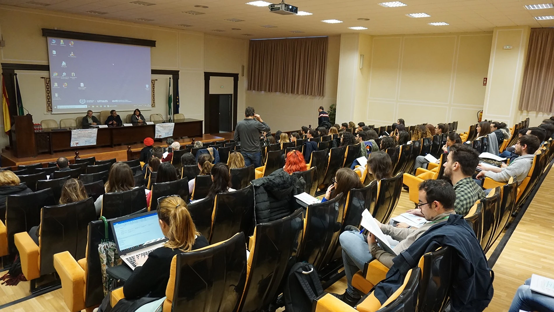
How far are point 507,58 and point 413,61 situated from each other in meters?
2.89

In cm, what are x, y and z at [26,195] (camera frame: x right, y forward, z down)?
(-244, 375, 39)

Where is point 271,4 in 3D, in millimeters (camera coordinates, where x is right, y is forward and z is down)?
(-98, 7406, -2909)

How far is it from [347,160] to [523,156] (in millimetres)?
2525

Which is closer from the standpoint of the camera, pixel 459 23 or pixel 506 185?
pixel 506 185

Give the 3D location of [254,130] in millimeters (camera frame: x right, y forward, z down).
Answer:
(-411, 6910, -461)

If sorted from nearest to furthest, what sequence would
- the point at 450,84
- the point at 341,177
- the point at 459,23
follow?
the point at 341,177 < the point at 459,23 < the point at 450,84

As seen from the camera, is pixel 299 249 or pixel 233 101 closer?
pixel 299 249

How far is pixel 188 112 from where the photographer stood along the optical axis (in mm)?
14836

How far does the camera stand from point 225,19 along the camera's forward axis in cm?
1123

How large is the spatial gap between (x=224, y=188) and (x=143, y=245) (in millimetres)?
1191

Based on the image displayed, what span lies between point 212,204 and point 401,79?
1138cm

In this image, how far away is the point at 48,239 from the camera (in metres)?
3.27

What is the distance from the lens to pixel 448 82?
1243 centimetres

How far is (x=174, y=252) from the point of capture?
7.34 ft

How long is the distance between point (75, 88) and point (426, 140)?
10.0 m

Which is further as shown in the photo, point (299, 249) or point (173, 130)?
point (173, 130)

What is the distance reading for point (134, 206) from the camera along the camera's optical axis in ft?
12.1

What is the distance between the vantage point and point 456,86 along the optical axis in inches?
485

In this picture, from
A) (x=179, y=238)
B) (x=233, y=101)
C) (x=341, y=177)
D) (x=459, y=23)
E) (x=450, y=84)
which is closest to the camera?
(x=179, y=238)

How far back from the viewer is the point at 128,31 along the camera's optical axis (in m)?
12.6

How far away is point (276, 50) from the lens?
627 inches

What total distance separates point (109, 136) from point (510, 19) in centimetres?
1112
